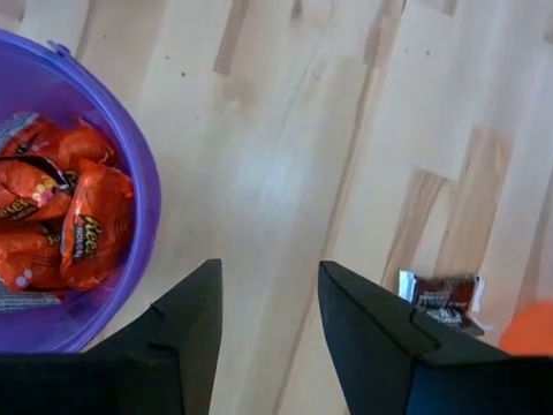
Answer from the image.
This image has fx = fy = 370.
1. To move the purple cup at (x=137, y=174) farther from the frame's centre, would a right or left pan of the camera help?
1. right
2. left
1
2. Trimming the picture from its right side, which would disappear sooner: the purple cup at (x=137, y=174) or the dark bar at (x=439, y=297)?
1. the purple cup
2. the dark bar
2
3. When painting this scene from back to front, would the dark bar at (x=439, y=297) be painted before the purple cup at (x=137, y=174)?
1. yes
2. no
1
4. Of the dark bar at (x=439, y=297) and the purple cup at (x=137, y=174), is the purple cup at (x=137, y=174) the one that isn't nearer the camera?
1. no
2. yes
1
